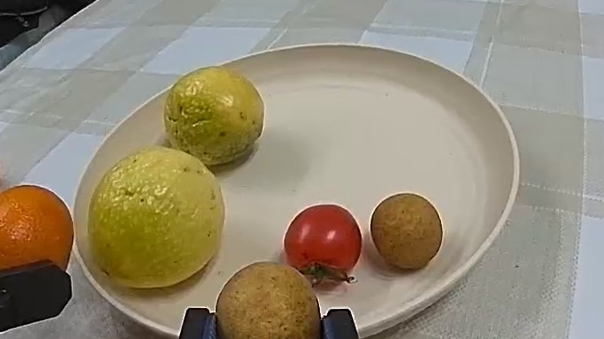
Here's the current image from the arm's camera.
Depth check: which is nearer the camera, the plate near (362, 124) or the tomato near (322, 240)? tomato
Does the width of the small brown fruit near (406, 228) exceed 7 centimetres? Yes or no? No.
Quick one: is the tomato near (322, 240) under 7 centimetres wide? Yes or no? Yes.
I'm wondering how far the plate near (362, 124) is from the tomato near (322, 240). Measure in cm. 10.4
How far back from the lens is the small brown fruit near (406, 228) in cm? 19.8
